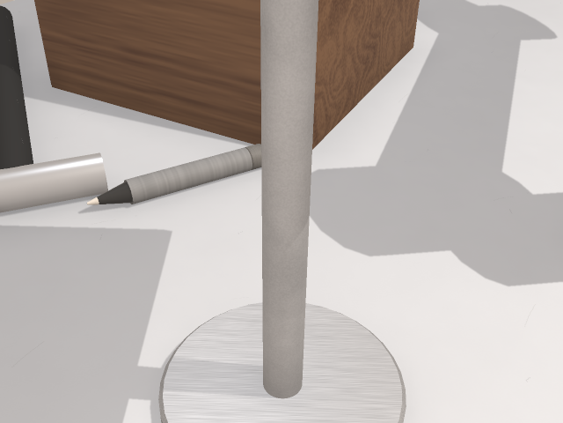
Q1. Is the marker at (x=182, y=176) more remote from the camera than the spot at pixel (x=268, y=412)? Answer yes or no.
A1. yes

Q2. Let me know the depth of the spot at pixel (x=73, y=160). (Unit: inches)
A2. 17.2 inches

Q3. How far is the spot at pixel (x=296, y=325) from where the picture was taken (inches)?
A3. 11.2 inches

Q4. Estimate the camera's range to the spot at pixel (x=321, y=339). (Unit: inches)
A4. 13.3 inches

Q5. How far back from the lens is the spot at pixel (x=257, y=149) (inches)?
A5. 18.5 inches

